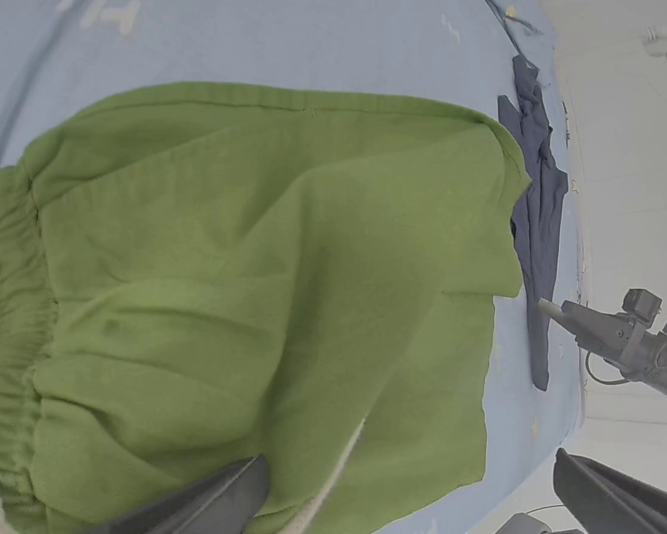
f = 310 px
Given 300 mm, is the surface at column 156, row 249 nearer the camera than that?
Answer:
yes
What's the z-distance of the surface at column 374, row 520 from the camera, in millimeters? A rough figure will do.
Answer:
170 mm
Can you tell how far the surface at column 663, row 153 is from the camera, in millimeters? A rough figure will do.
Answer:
586 mm
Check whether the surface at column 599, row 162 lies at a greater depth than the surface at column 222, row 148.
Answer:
yes
